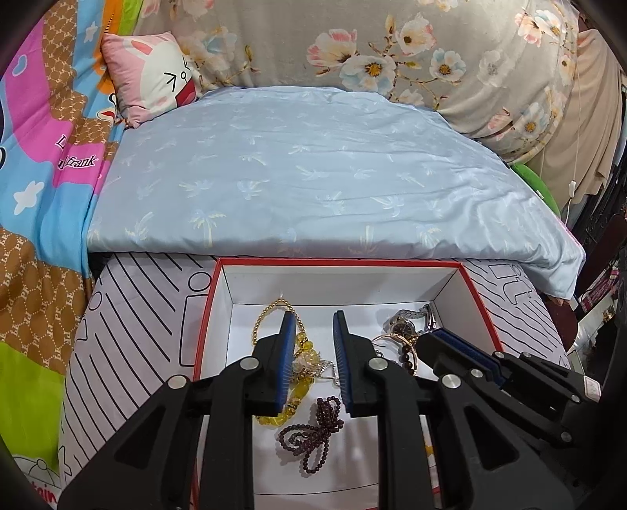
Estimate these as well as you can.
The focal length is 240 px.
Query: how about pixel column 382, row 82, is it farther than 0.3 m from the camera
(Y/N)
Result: Y.
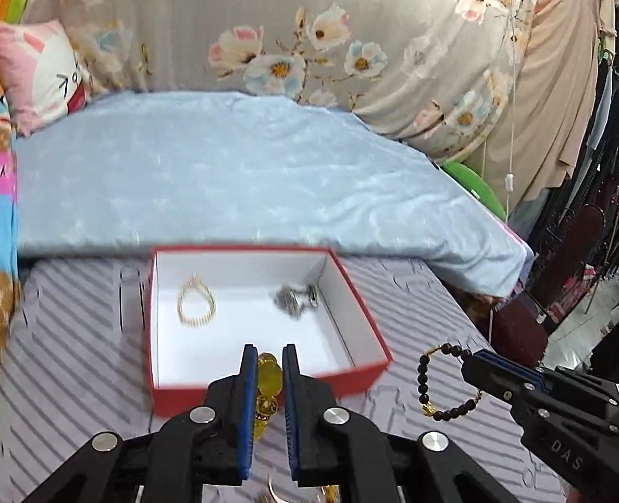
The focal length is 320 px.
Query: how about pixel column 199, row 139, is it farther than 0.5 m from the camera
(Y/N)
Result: Y.
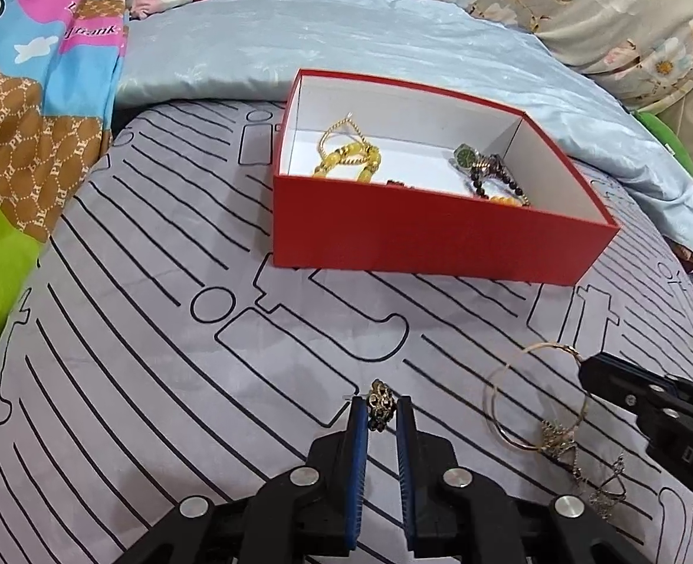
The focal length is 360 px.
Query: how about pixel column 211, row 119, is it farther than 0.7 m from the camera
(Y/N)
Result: N.
